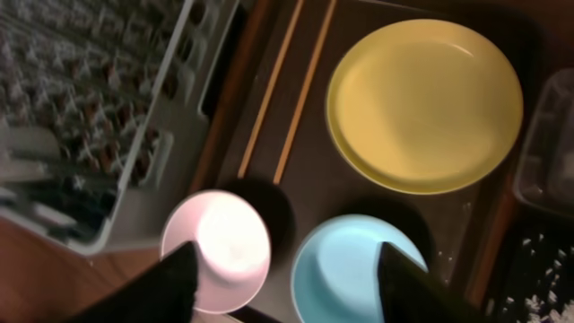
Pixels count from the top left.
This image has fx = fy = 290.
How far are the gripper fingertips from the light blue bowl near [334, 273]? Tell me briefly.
23.3 centimeters in a straight line.
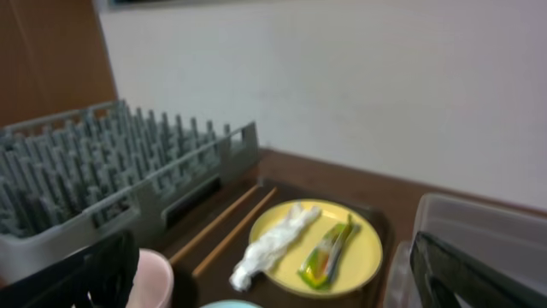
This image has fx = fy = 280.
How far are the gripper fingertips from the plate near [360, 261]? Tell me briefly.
32.7 centimeters in a straight line.
